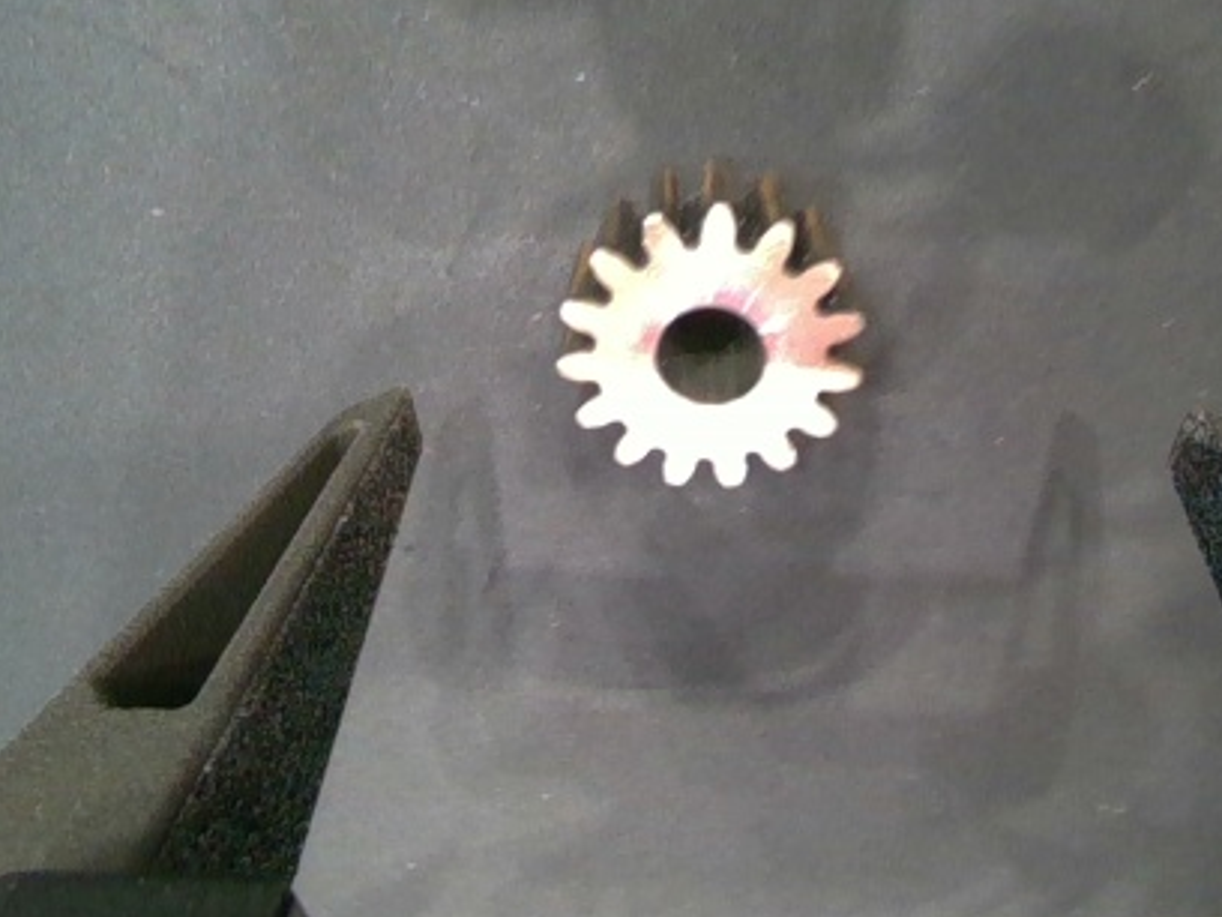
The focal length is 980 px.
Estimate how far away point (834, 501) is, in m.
0.176
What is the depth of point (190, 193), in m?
0.144
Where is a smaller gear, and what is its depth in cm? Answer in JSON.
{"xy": [711, 370], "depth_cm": 14.1}
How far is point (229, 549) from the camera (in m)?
0.093
